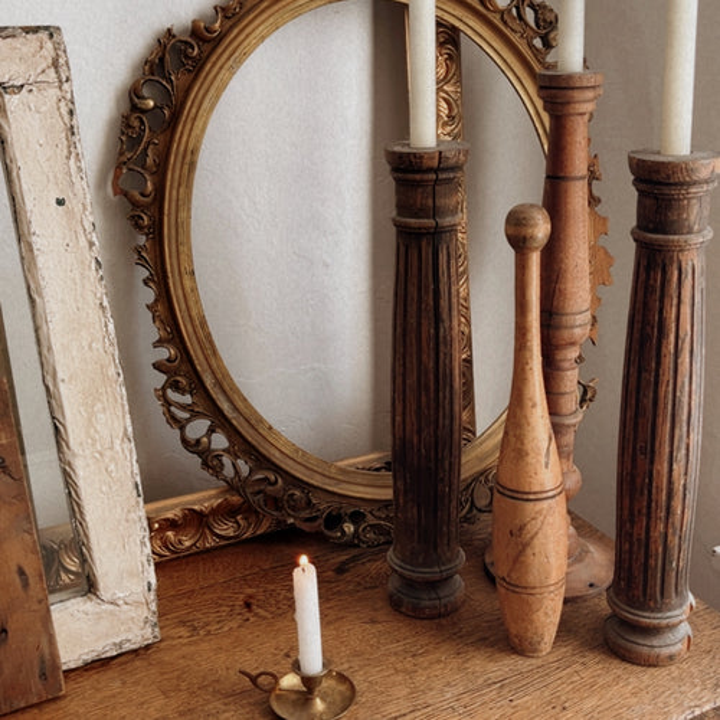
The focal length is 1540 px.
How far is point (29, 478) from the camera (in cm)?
146.9
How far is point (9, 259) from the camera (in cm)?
143.0
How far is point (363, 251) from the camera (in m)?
1.691
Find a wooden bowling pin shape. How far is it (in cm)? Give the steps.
Pixel: (527, 468)
Opposite edges: (527, 205), (532, 654)
Apparent size = √((532 − 527)² + (654 − 205)²) = 449 px
Real size ≈ 42.2 cm
Distance = focal length × real size ÷ apparent size = 1540 × 42.2 ÷ 449 = 144.7 cm
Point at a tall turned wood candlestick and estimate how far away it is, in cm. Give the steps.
Pixel: (569, 293)
Opposite edges: (565, 77), (578, 595)
Apparent size = √((578 − 565)² + (595 − 77)²) = 518 px
Real size ≈ 51.6 cm
Distance = focal length × real size ÷ apparent size = 1540 × 51.6 ÷ 518 = 153.4 cm
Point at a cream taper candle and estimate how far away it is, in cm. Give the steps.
Pixel: (307, 617)
Opposite edges: (303, 555), (311, 674)
Apparent size = √((311 − 303)² + (674 − 555)²) = 119 px
Real size ≈ 11.0 cm
Distance = focal length × real size ÷ apparent size = 1540 × 11.0 ÷ 119 = 142.4 cm
